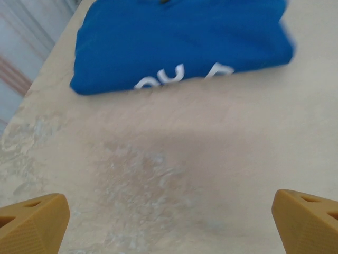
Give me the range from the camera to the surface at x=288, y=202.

~83 millimeters

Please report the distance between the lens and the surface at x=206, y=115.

~221 millimeters

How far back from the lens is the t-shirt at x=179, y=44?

~236 millimeters

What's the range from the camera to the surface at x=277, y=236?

~156 millimeters

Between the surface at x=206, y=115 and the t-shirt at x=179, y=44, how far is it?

~88 millimeters

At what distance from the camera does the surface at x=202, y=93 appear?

~237 millimeters

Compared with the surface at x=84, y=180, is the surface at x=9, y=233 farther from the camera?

No

